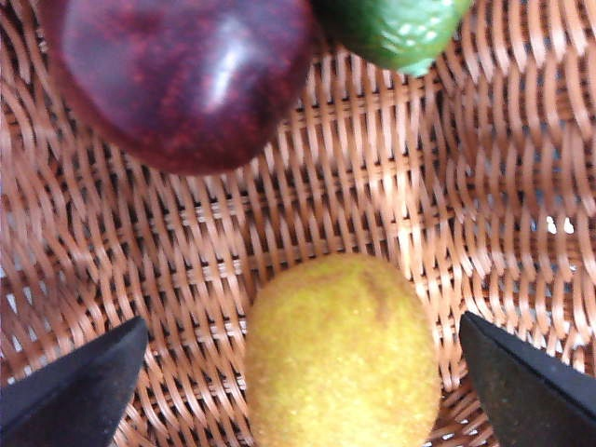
Depth estimate for the point at 109,177, please. Use a full sentence.
The point at 109,177 sits 14.0 cm from the camera.
Depth estimate for the dark purple fruit at 177,74, please. Use a full sentence.
The dark purple fruit at 177,74 sits 8.3 cm from the camera.
Depth estimate for the wicker basket at 372,186, please. Use a full sentence.
The wicker basket at 372,186 sits 15.1 cm from the camera.
Depth estimate for the yellow-brown fruit at 340,358, please. Use a full sentence.
The yellow-brown fruit at 340,358 sits 10.8 cm from the camera.
Depth estimate for the green fruit at 396,28, please. Use a full sentence.
The green fruit at 396,28 sits 10.4 cm from the camera.
Depth estimate for the point at 438,433, please. Use a full sentence.
The point at 438,433 sits 15.8 cm from the camera.
